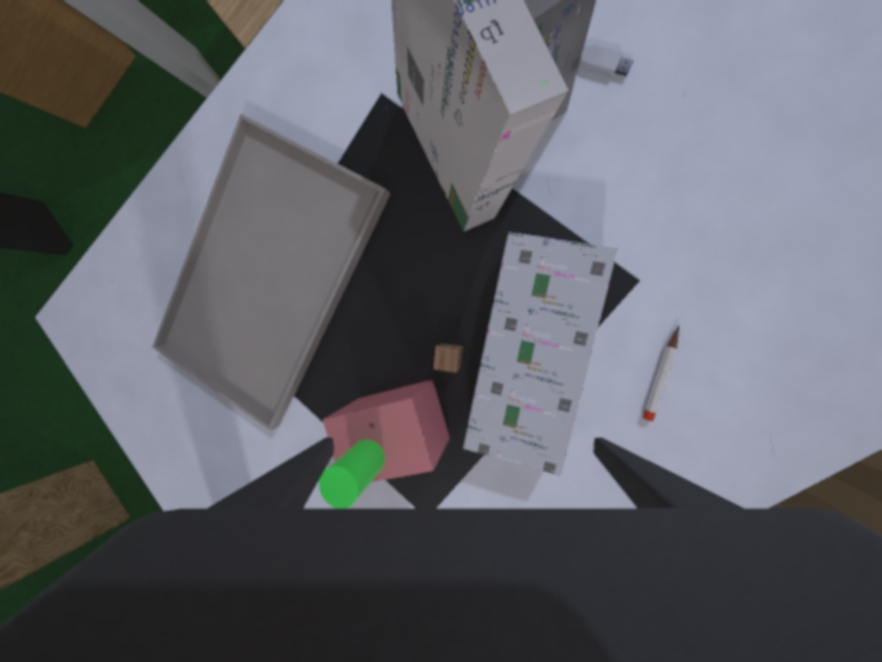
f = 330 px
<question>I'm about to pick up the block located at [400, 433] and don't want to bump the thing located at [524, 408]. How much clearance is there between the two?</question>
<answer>1 inch</answer>
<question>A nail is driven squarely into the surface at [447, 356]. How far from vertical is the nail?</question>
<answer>1°</answer>
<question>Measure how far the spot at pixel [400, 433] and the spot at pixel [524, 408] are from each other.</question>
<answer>5 inches</answer>
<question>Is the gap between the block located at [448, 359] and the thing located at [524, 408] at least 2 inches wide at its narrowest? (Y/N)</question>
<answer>N</answer>
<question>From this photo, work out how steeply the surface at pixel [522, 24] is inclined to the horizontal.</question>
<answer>19°</answer>
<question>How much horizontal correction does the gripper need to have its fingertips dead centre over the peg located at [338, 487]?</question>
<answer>6 inches</answer>
